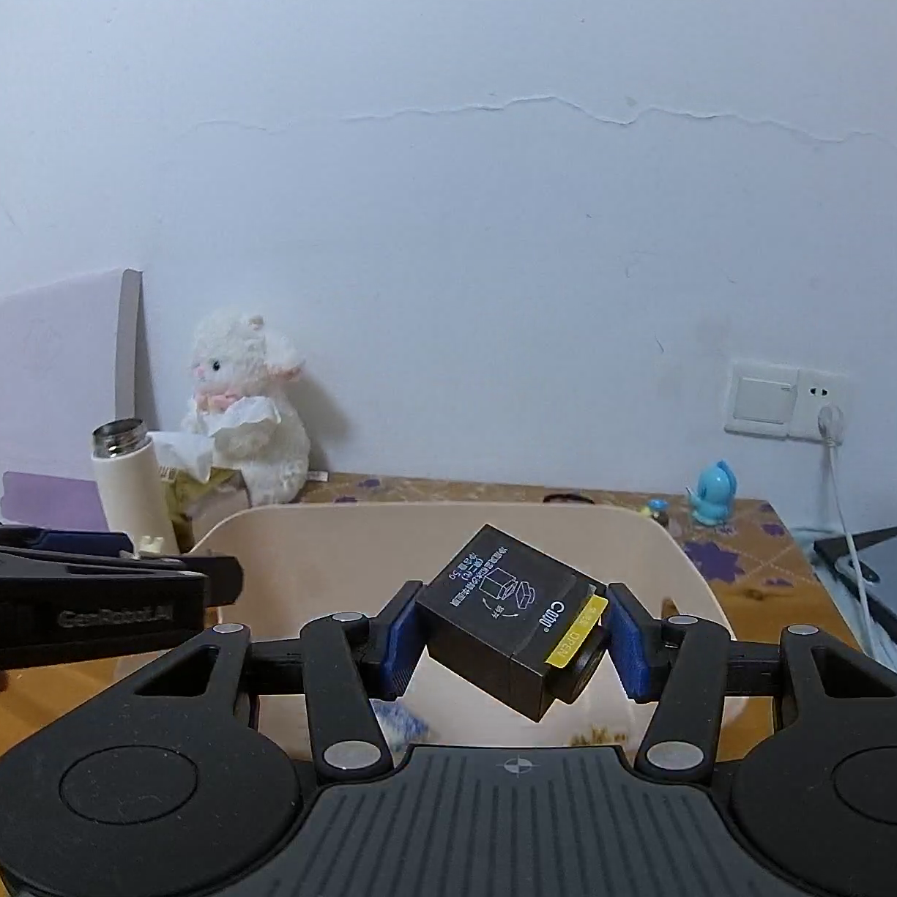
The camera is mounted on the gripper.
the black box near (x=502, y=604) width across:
4.2 cm
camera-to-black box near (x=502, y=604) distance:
12.0 cm
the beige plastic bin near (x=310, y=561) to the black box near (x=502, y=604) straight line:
28.6 cm
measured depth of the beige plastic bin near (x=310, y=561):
36.4 cm
